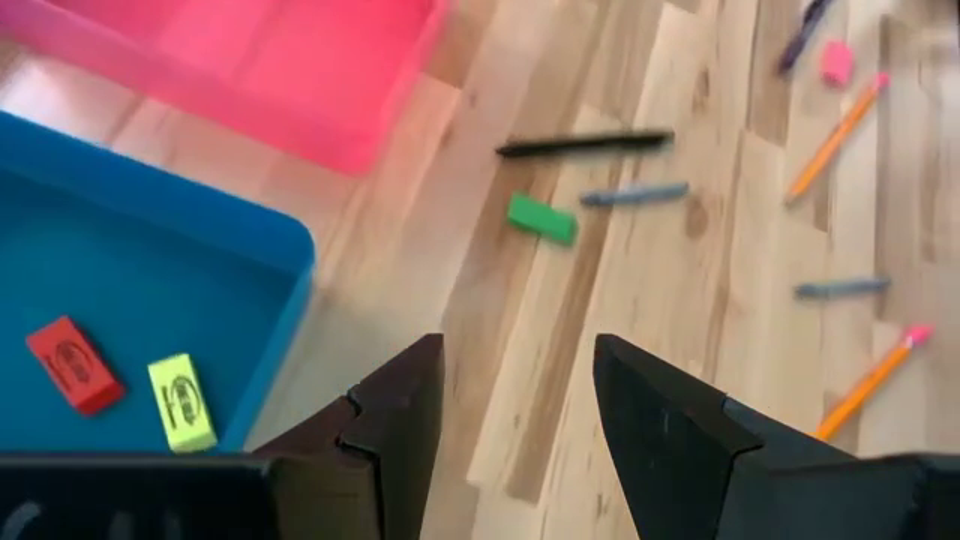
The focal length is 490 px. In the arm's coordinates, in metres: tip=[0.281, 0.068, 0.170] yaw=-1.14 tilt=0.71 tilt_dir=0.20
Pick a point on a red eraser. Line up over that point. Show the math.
Red eraser: at (72, 365)
Where the gripper would land: (439, 413)
Offset right in the image ~ -0.188 m
Offset up in the image ~ 0.020 m
Image right, in the arm's axes = (cos(yaw), sin(yaw)) = (cos(-1.14), sin(-1.14)) = (0.418, -0.909)
Image up, in the arm's axes = (-sin(yaw), cos(yaw)) = (0.909, 0.418)
Move = offset right * image right + offset up * image up = -0.188 * (0.418, -0.909) + 0.020 * (0.909, 0.418) = (-0.060, 0.179) m
New position = tip + move = (0.281, 0.068) + (-0.060, 0.179) = (0.221, 0.247) m
Distance to move = sqrt((-0.060)**2 + 0.179**2) = 0.189 m
Lined up already (within 0.02 m)? 0.189 >= 0.02, so no
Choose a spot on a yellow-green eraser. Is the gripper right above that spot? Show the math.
Yellow-green eraser: at (182, 404)
Where the gripper would land: (439, 413)
Offset right in the image ~ -0.134 m
Offset up in the image ~ 0.002 m
Image right, in the arm's axes = (cos(yaw), sin(yaw)) = (cos(-1.14), sin(-1.14)) = (0.418, -0.909)
Image up, in the arm's axes = (-sin(yaw), cos(yaw)) = (0.909, 0.418)
Move = offset right * image right + offset up * image up = -0.134 * (0.418, -0.909) + 0.002 * (0.909, 0.418) = (-0.054, 0.123) m
New position = tip + move = (0.281, 0.068) + (-0.054, 0.123) = (0.227, 0.191) m
Distance to move = sqrt((-0.054)**2 + 0.123**2) = 0.134 m
Lined up (within 0.02 m)? 0.134 >= 0.02, so no
